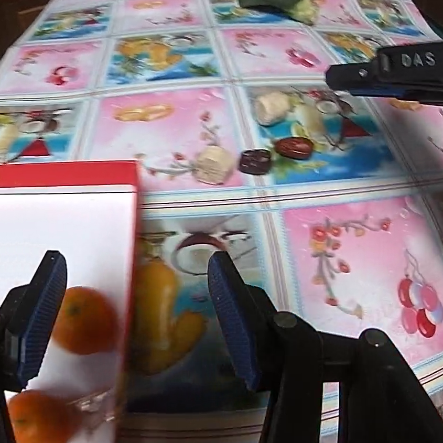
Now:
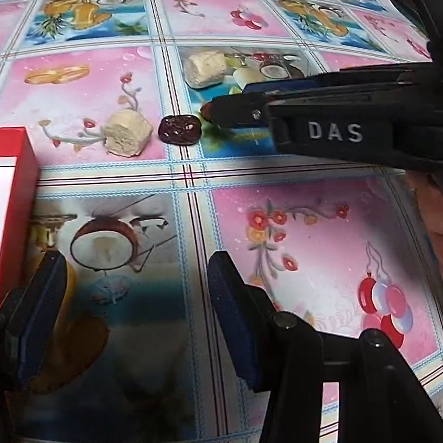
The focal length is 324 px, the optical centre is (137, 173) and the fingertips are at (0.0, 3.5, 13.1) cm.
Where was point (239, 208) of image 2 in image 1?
[304, 224]
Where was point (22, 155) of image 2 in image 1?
[135, 183]
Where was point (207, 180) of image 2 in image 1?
[278, 202]
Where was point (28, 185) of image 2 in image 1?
[136, 208]
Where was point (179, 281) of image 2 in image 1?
[260, 282]
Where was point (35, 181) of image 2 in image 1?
[139, 204]
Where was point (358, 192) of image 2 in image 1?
[398, 209]
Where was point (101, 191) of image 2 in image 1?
[195, 212]
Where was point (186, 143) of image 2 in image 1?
[260, 173]
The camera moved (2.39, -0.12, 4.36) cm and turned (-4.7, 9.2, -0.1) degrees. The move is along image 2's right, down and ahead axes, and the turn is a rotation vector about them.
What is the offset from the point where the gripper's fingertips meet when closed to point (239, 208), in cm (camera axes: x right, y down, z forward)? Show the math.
Same point in image 1: (304, 224)
Lens distortion: too large to triangulate
Depth by eye: about 17.0 cm
Right of the camera: about 5.5 cm
Down from the camera: about 1.9 cm
Offset = (right, down, depth) - fingertips = (5.5, 1.9, 17.0) - (0.0, 3.5, 13.1) = (5.5, -1.6, 3.9) cm
Between the fingers? no
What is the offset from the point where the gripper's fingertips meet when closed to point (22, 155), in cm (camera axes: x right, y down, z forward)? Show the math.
Same point in image 1: (135, 183)
Lens distortion: too large to triangulate
Depth by eye: about 14.7 cm
Right of the camera: about -5.5 cm
Down from the camera: about -0.9 cm
Offset = (right, down, depth) - fingertips = (-5.5, -0.9, 14.7) - (0.0, 3.5, 13.1) = (-5.5, -4.4, 1.6) cm
Between the fingers? no
